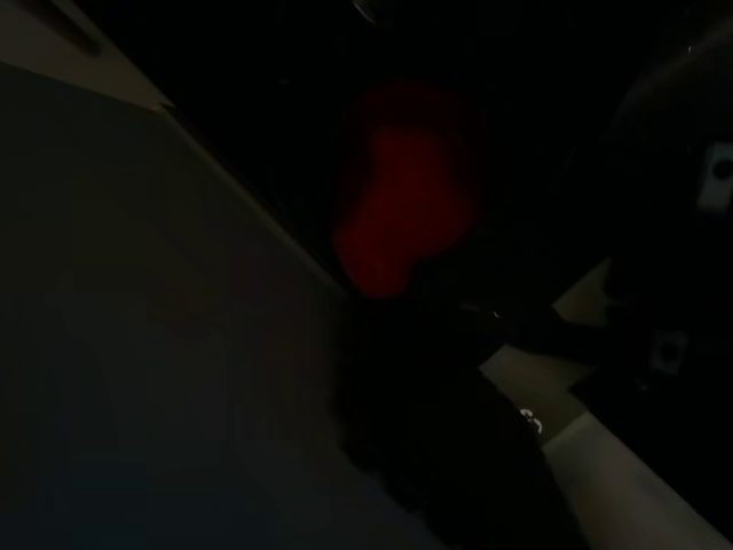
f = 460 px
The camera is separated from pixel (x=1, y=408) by 19.2 cm.
